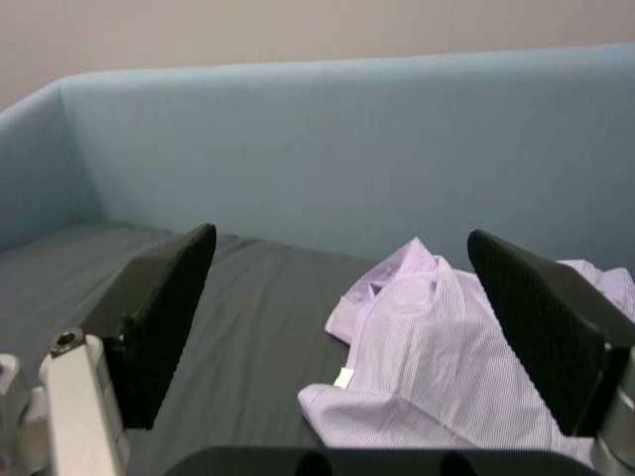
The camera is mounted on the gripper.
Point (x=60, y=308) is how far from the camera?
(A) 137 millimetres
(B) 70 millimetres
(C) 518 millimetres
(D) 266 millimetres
(C) 518 millimetres

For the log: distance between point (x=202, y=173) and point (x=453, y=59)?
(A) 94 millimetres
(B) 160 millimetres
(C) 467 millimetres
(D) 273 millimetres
(C) 467 millimetres

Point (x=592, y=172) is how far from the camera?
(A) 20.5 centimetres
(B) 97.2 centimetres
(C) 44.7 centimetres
(C) 44.7 centimetres

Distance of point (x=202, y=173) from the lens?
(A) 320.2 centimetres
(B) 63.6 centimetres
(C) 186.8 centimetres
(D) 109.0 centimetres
(B) 63.6 centimetres

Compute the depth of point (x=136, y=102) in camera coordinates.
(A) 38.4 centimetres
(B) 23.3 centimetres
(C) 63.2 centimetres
(C) 63.2 centimetres

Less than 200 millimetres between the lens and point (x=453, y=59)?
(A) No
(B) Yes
(A) No

